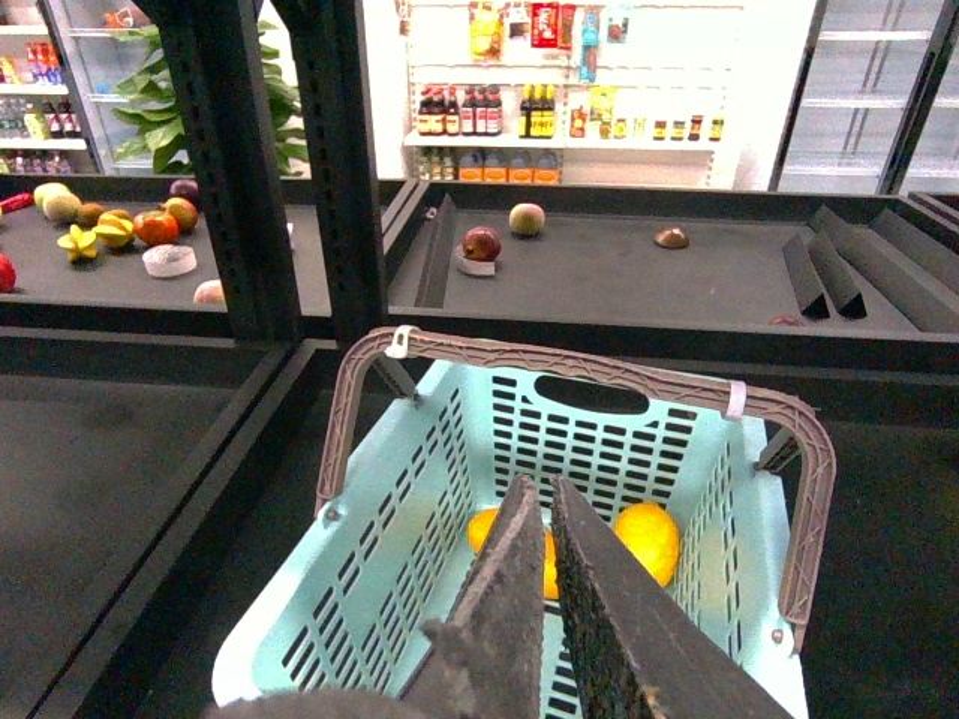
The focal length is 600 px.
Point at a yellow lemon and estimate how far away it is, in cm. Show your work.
Pixel: (645, 528)
Opposite edges: (627, 508), (676, 562)
Apparent size = √((676 - 627)² + (562 - 508)²) = 73 px
Real size ≈ 6.3 cm
Distance from the camera = focal length · real size / apparent size = 600 · 6.3 / 73 = 51.8 cm
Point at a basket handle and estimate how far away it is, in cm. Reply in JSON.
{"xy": [737, 400], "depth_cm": 31.0}
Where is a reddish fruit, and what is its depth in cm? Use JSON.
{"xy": [158, 228], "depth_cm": 131.8}
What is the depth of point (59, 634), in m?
0.461
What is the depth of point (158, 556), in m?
0.522
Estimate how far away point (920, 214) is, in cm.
131.6
